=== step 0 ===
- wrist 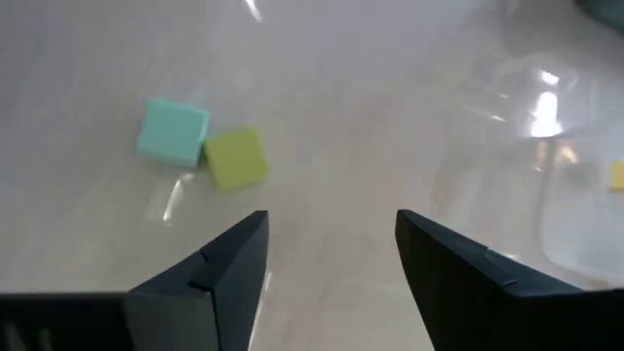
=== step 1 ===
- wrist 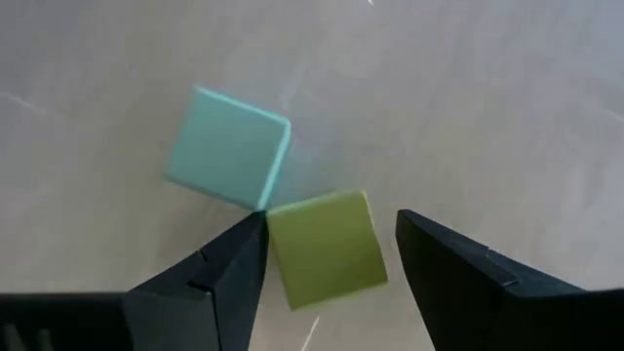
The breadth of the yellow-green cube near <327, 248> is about 1.3 inches.
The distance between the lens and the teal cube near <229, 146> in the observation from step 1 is 3.8 inches.
